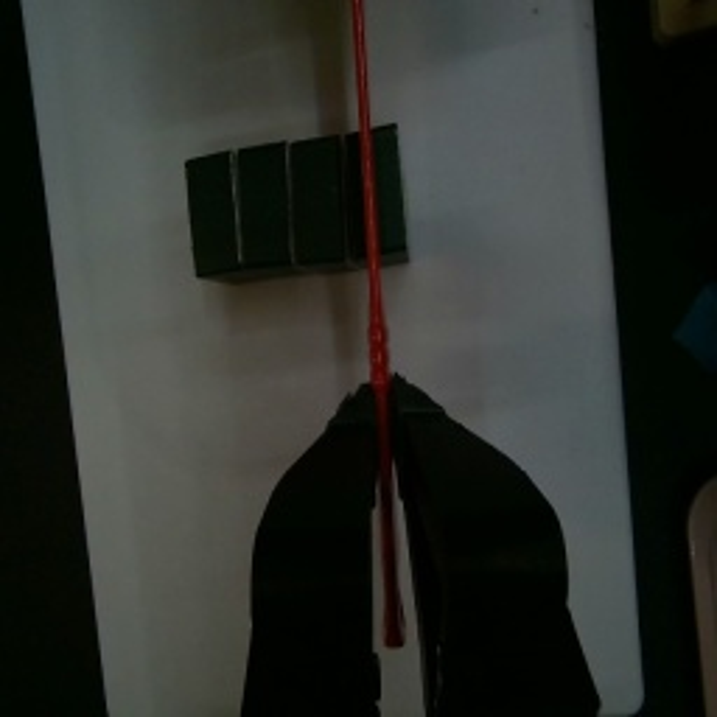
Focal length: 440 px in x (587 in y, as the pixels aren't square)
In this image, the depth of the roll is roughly 7 inches.
